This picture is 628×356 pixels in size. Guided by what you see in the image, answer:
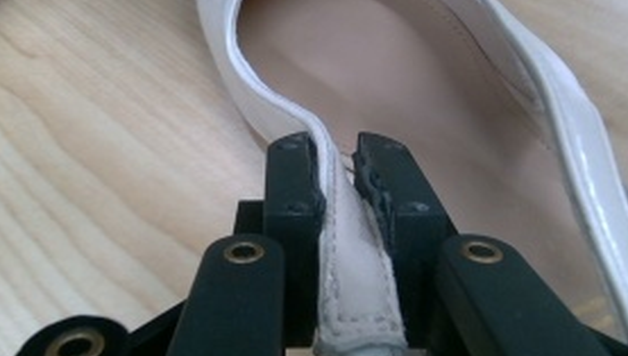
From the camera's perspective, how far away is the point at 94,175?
17.0cm

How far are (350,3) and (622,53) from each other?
9.1 cm

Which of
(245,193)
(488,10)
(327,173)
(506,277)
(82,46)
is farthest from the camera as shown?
(82,46)

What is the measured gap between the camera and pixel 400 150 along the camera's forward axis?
95mm

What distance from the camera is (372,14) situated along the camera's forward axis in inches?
6.46

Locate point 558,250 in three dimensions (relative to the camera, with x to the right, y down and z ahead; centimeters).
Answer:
(6.0, 1.8, 12.5)

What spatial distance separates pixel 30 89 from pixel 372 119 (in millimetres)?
131

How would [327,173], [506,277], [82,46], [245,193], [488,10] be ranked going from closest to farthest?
[506,277] < [327,173] < [488,10] < [245,193] < [82,46]

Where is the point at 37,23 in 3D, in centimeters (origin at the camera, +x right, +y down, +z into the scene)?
(-11.3, -6.3, 19.3)

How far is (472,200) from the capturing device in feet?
0.454

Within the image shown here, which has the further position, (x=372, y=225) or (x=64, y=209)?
(x=64, y=209)

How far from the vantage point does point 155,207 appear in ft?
0.538

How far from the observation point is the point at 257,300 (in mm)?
62

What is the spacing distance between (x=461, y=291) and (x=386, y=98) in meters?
0.102

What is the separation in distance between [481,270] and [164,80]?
14.3 cm

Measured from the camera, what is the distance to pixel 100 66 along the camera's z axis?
0.183 metres

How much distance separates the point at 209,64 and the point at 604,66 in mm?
134

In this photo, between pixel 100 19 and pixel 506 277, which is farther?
pixel 100 19

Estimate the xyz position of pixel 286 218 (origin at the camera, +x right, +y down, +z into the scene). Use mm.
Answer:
(-4, 6, 77)

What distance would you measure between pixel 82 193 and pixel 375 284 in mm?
128

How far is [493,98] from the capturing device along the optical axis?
0.137 m

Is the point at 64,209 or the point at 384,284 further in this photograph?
the point at 64,209

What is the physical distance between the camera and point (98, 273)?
15.9 centimetres
